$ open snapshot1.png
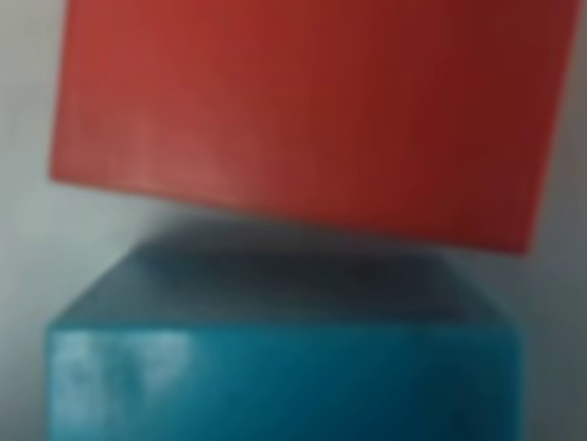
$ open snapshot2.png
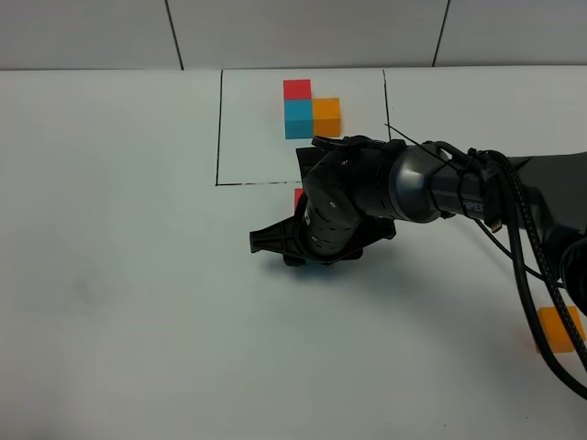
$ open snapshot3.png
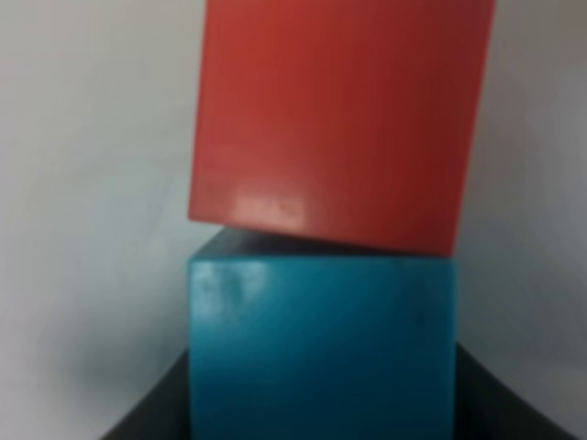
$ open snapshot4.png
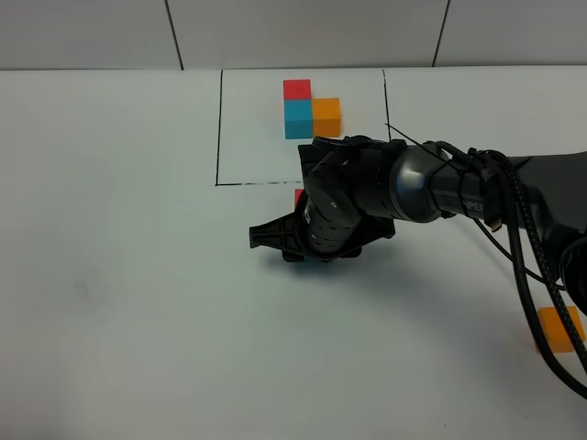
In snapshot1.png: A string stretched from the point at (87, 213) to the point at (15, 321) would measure 1.8 cm.
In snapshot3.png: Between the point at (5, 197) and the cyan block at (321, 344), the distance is 8.4 cm.
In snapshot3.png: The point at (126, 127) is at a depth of 12.9 cm.
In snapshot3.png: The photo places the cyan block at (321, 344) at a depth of 10.0 cm.
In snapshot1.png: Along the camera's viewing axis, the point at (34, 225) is 12.7 cm out.
